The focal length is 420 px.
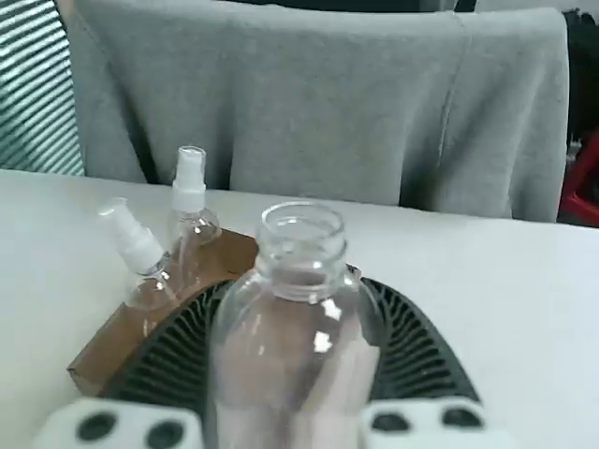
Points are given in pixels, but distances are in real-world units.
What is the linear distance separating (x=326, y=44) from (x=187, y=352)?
0.35 m

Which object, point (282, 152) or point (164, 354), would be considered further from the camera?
point (282, 152)

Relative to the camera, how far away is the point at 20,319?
0.36m

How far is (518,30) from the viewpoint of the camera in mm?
371

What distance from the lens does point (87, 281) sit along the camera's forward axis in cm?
39.1

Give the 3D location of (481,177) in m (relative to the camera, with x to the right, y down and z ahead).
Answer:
(0.189, -0.052, 0.461)

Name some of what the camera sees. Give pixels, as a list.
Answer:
- uncapped bottle (289,359)

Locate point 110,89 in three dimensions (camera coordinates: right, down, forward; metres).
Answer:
(-0.203, -0.140, 0.436)

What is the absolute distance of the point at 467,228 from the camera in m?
0.46

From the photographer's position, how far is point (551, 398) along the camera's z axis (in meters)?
0.32

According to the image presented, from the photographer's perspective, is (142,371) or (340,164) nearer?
(142,371)

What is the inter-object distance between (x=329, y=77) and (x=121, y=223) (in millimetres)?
253

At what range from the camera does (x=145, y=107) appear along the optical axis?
44.8 cm

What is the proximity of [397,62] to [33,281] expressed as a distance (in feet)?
1.28

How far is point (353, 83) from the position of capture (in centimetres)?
40.7

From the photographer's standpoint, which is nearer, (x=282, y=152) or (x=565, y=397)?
(x=565, y=397)

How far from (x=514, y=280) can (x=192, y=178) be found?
31.7 cm

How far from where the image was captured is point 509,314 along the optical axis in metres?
0.38
